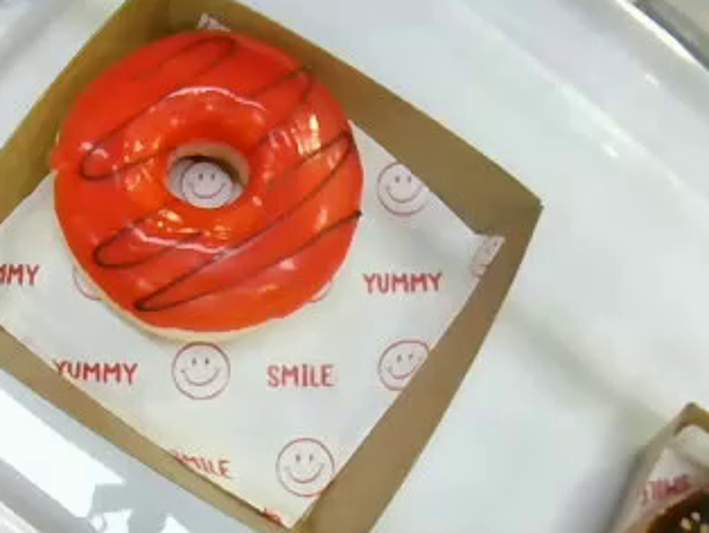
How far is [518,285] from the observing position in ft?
0.903

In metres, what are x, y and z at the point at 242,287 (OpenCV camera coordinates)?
(-0.030, 0.006, 0.220)

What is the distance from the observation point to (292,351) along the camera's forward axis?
0.805ft

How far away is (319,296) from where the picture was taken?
0.823 feet

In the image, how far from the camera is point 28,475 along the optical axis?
21.8 centimetres

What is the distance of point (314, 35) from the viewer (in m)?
0.277

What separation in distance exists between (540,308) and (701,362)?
0.228 feet

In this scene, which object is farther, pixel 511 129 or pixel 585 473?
pixel 511 129

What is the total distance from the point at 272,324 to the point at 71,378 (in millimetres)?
62

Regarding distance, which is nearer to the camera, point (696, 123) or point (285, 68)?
point (285, 68)

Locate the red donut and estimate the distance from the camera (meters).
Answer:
(206, 186), 0.235 meters

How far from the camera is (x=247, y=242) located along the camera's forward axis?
0.724 ft

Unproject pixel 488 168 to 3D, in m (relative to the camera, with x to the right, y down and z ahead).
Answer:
(0.042, -0.030, 0.249)

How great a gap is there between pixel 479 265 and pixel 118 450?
0.409ft

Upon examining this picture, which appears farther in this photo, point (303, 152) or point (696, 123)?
point (696, 123)

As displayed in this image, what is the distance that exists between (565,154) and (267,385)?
0.139 m

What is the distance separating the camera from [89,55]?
23.2 centimetres

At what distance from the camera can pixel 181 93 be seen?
0.226 metres
